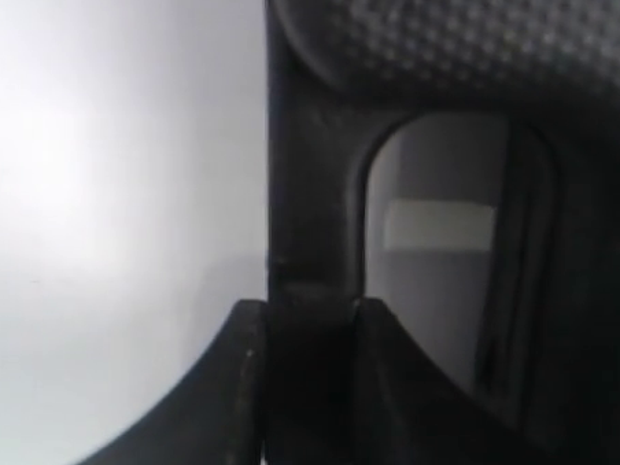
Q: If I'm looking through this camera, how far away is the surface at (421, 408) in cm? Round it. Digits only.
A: 8
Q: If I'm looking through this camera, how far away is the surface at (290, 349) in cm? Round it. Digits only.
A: 11
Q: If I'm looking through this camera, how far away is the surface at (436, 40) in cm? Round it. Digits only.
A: 8
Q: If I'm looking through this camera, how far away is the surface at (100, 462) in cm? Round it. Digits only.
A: 7
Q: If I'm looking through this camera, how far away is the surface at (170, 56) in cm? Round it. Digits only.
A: 13
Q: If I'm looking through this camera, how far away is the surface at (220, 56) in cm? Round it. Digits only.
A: 13
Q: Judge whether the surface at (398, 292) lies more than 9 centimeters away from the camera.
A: Yes
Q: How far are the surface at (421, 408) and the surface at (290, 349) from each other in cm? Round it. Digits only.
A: 3
